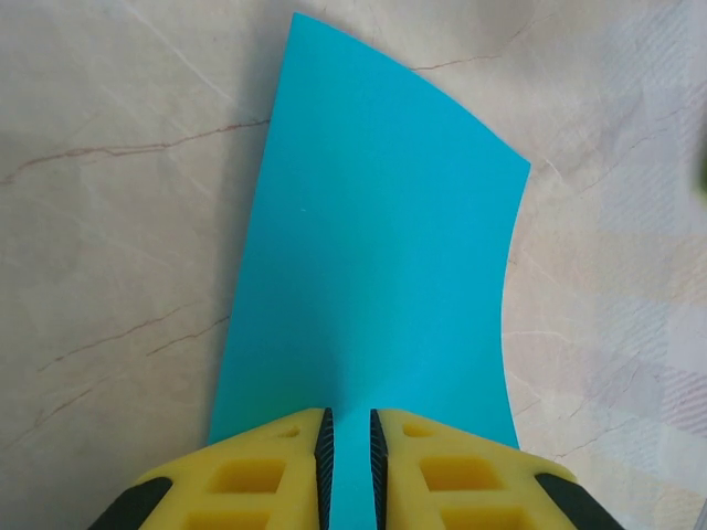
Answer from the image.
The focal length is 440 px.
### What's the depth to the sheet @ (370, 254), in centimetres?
9.6 centimetres.

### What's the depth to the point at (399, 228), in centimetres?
10.0 centimetres.

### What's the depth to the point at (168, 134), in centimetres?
6.8 centimetres.

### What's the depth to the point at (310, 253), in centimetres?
8.6 centimetres.

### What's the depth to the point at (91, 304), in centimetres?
6.4 centimetres.

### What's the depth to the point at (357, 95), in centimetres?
8.9 centimetres.

